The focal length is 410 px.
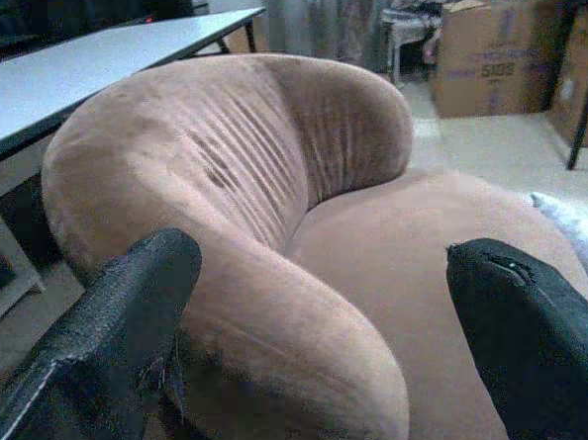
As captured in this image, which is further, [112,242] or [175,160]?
[175,160]

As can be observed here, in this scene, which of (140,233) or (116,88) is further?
(116,88)

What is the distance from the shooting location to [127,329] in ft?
0.215

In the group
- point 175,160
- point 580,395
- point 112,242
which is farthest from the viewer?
point 175,160

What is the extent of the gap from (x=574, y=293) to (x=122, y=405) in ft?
0.276

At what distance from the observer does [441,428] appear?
0.463m

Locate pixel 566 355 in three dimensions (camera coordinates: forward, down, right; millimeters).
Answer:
(62, 21, 41)

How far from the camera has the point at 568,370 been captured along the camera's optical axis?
62 millimetres

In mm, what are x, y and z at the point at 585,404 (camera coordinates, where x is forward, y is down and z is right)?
(59, 27, 42)

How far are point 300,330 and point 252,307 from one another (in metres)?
0.045

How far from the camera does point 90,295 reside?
0.069m

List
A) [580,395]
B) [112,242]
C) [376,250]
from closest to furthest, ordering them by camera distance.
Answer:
[580,395], [112,242], [376,250]

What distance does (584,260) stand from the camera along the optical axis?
0.730 metres

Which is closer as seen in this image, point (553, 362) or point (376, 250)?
point (553, 362)

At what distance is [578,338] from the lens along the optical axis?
0.062 metres

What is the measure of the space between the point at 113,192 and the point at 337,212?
538 mm

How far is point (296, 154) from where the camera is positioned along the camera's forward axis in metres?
0.863

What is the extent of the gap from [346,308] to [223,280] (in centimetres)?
12.3

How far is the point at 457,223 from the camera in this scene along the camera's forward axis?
2.430 feet

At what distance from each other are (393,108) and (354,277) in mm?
450

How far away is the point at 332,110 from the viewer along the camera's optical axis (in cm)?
89.8

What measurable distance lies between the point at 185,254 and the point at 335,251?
66.8cm

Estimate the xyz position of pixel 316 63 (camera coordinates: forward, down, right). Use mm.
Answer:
(910, -350, 49)
